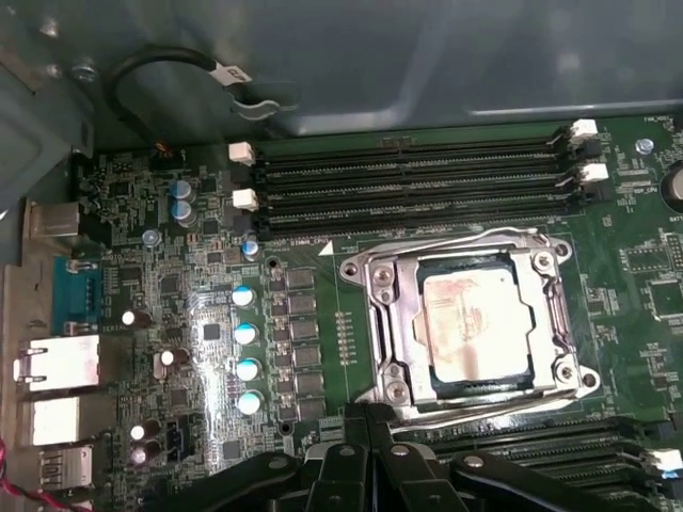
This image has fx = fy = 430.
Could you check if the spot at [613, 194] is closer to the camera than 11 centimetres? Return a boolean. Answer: False
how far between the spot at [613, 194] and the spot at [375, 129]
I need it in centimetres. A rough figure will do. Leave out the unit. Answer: 11
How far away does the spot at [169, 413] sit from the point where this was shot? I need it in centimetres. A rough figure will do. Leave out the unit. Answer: 16
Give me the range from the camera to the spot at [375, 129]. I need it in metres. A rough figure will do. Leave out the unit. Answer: 0.19
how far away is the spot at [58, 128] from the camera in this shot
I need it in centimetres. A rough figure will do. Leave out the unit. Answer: 13
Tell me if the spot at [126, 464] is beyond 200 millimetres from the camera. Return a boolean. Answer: False
